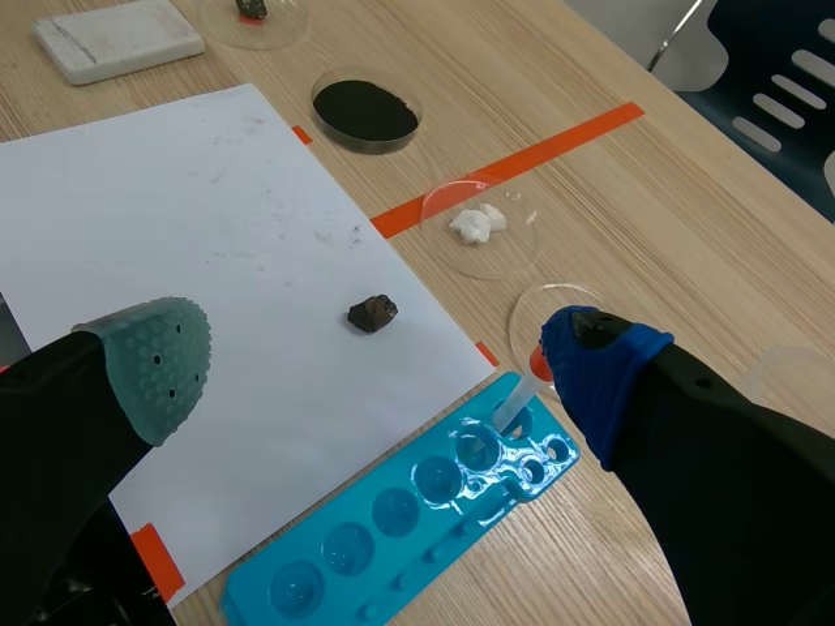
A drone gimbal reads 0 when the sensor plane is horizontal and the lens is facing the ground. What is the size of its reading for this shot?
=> 32 degrees
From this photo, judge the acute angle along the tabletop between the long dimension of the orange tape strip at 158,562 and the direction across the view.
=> 51 degrees
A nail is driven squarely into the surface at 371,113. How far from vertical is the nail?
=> 3 degrees
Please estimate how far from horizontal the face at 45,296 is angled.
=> 1 degree
